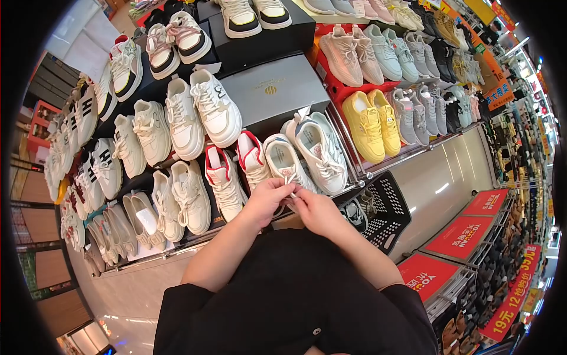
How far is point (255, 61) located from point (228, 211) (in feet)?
1.603

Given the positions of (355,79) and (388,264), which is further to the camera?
(355,79)

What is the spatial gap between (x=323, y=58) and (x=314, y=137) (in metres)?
0.335

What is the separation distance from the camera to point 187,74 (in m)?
0.404

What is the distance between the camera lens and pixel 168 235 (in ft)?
1.619

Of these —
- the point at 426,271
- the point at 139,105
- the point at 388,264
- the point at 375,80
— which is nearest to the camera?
the point at 388,264

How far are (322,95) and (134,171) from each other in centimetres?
61.5

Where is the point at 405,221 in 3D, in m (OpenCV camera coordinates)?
(0.733, 0.231, 0.954)

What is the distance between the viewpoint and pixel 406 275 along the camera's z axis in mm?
1091

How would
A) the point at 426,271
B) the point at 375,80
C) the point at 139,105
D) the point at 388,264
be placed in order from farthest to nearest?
the point at 426,271 > the point at 375,80 > the point at 139,105 > the point at 388,264

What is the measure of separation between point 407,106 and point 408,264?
1.305 meters

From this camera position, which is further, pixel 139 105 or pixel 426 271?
pixel 426 271

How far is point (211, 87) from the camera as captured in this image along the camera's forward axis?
39.2 cm

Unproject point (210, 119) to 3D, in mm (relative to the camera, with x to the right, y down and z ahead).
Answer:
(-197, -165, 407)

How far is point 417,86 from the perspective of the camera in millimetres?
600

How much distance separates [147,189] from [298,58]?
0.703 m

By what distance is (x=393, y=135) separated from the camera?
1.828 feet

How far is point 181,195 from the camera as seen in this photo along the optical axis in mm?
468

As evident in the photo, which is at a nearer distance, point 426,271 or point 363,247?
point 363,247

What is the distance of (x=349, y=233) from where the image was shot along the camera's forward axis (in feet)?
1.139

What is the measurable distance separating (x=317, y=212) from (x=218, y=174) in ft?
0.848

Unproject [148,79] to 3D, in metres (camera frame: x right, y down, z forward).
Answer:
(-0.451, -0.340, 0.375)

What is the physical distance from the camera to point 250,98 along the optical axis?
0.499 metres
